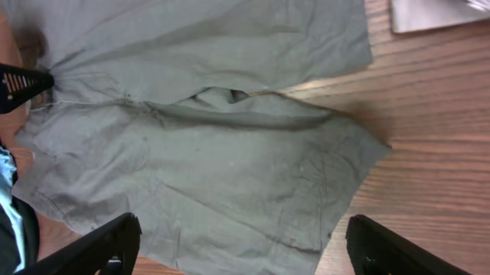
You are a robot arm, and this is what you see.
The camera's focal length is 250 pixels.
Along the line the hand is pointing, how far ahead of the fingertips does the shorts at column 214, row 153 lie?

20.2 cm

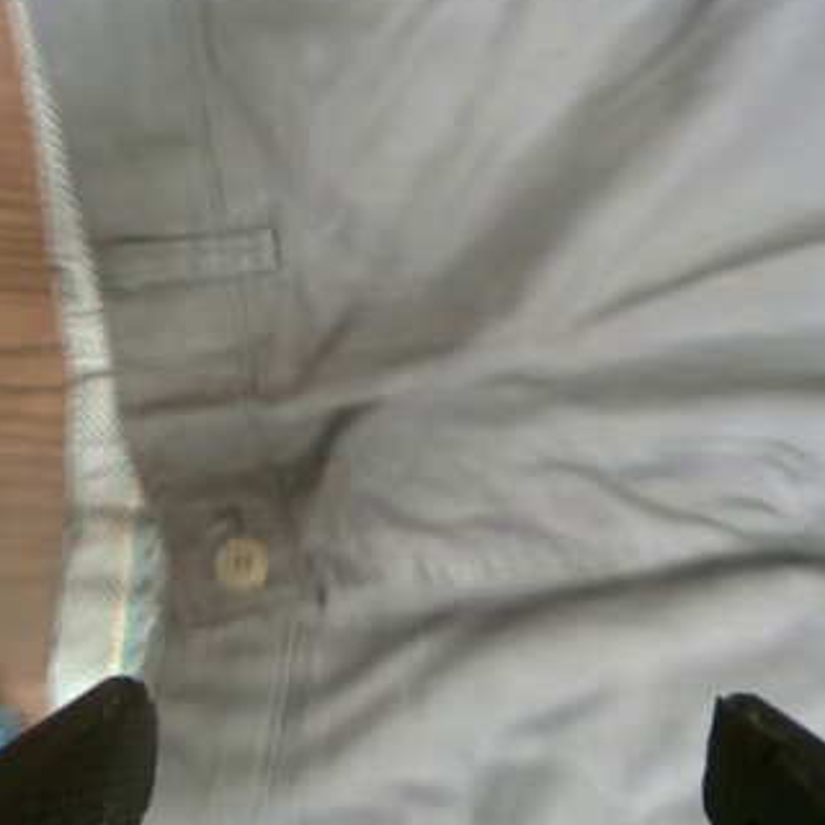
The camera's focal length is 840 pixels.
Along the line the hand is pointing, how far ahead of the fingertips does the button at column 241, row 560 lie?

14.6 cm

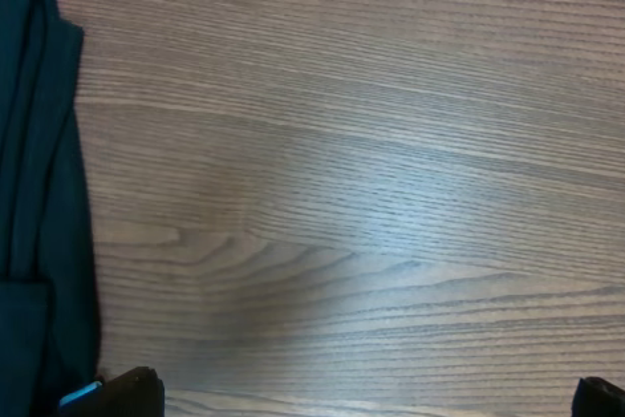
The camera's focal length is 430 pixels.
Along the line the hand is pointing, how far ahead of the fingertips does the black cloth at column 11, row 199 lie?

19.9 cm

